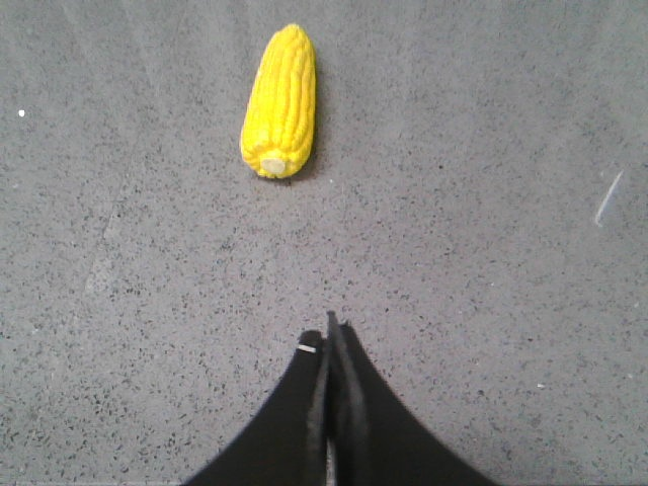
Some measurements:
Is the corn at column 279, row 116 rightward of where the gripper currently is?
Nope
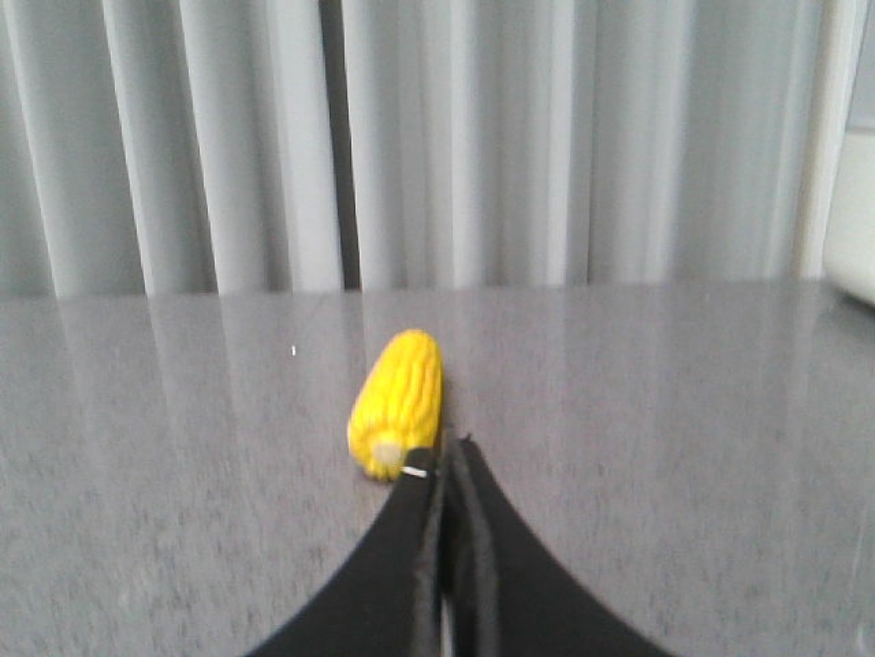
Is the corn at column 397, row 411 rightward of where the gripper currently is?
Nope
